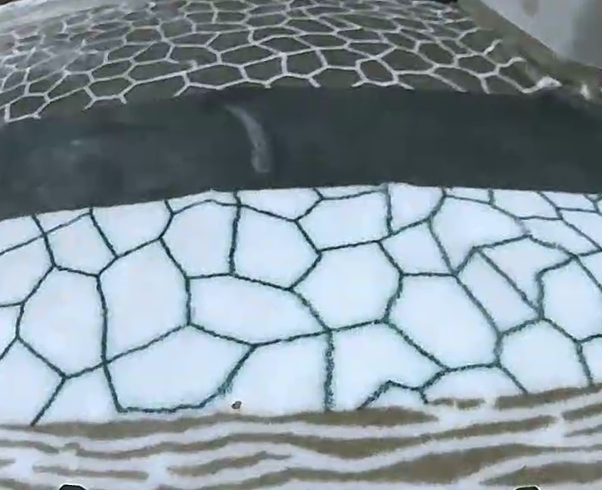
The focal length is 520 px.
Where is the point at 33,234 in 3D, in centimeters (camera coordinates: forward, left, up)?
(17.8, 10.1, 0.8)

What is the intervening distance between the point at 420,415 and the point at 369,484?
2.4 centimetres

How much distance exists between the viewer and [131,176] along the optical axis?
0.662 feet

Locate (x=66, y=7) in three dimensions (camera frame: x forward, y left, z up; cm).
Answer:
(43.4, 22.4, 24.6)

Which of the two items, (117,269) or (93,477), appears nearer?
(93,477)

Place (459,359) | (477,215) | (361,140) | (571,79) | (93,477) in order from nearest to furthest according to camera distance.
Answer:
(93,477) → (459,359) → (477,215) → (361,140) → (571,79)

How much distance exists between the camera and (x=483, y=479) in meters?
0.109

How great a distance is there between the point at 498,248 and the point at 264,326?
8.6 centimetres

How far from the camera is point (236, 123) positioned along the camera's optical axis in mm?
231

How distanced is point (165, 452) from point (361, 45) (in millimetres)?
272

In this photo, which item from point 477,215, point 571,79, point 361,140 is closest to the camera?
point 477,215

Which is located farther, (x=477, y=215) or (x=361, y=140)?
(x=361, y=140)

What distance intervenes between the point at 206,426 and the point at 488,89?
23.8 cm

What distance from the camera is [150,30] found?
0.345 meters

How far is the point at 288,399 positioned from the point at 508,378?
62mm

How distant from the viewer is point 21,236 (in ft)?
0.581

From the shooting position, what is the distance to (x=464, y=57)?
304 millimetres

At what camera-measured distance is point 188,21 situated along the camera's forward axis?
356 millimetres

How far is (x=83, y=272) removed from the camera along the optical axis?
16.1 cm

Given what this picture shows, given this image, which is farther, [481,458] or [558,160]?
[558,160]

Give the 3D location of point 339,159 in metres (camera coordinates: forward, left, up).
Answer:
(0.208, -0.015, 0.035)

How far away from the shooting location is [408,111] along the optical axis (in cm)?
24.2

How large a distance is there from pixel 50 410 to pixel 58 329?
2.9cm
